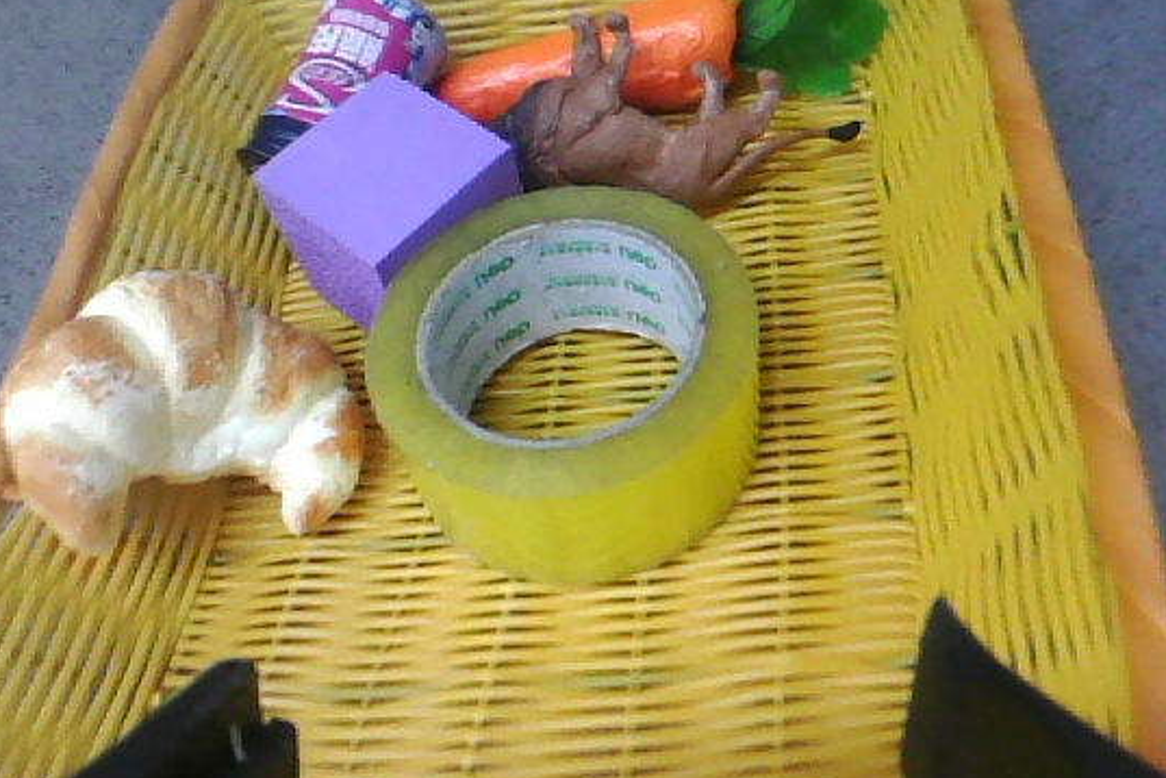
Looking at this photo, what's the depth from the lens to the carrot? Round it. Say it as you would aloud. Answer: thirty-eight centimetres
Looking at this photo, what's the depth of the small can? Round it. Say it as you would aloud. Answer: thirty-seven centimetres
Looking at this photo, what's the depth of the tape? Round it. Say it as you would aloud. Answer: thirty-five centimetres
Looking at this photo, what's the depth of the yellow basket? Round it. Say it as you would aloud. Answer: twenty-five centimetres
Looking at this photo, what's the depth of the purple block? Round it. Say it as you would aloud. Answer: thirty-three centimetres
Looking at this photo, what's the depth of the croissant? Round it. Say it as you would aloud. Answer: thirty centimetres
